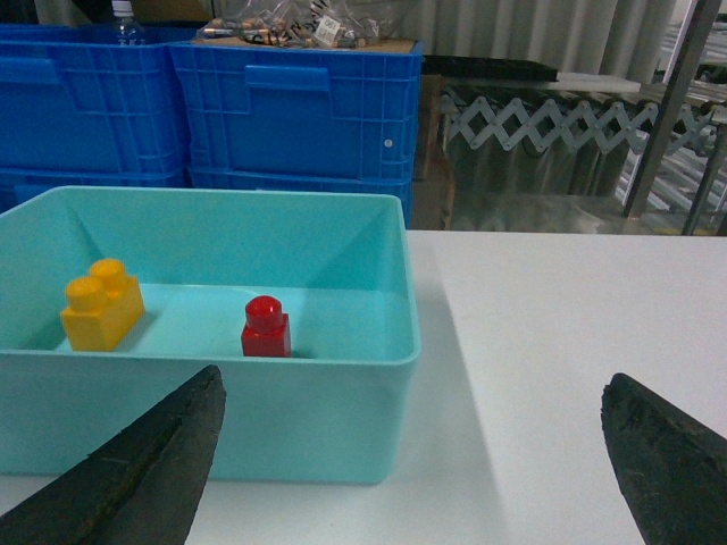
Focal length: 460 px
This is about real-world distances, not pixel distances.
I want to know how far pixel (657, 148) is from pixel (280, 445). A rough figure will do. Don't use digits. Answer: one hundred thirty-six centimetres
Work out how much farther pixel (441, 261) lies from the camera than pixel (280, 445) does. A rough figure will do. Don't use digits. Answer: twenty-eight centimetres
nearer the camera? pixel (281, 141) or pixel (565, 114) Answer: pixel (281, 141)
Work out how far pixel (335, 82) is from pixel (281, 141). A rough figure will do. Don't use digits. Answer: eleven centimetres
How far into the scene is pixel (657, 148), counting from the camera? A rough figure will do. Don't use digits. Answer: one hundred twenty-two centimetres
